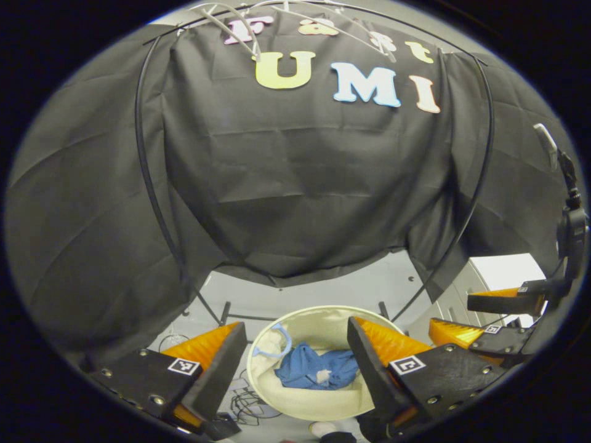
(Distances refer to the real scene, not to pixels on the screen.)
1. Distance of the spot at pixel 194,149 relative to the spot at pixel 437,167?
Roughly 1.293 m
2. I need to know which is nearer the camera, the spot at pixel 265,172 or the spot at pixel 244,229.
The spot at pixel 265,172
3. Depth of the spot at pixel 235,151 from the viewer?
Roughly 0.823 m
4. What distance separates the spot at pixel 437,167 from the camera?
Roughly 0.873 m
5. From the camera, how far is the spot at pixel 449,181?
Roughly 0.885 m
